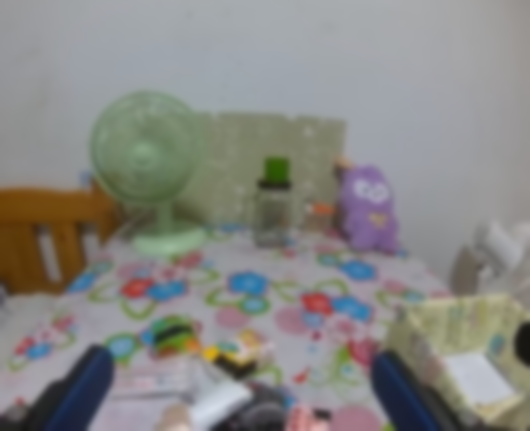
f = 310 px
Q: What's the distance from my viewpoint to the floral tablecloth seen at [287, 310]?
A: 17.3 inches
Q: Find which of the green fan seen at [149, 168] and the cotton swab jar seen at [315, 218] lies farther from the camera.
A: The cotton swab jar
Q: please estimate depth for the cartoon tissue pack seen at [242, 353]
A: 12.5 inches
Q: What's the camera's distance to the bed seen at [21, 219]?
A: 27.1 inches
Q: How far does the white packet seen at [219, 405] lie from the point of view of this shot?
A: 8.7 inches
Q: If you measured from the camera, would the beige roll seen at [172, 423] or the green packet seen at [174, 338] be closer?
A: The beige roll
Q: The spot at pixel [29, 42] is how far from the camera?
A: 22.5 inches
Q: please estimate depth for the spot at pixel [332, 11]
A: 25.0 inches
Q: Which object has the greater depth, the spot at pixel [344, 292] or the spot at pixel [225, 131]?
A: The spot at pixel [225, 131]
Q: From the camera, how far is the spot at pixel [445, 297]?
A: 19.2 inches
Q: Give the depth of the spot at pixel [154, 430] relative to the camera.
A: 7.7 inches
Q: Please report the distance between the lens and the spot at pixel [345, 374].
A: 12.4 inches
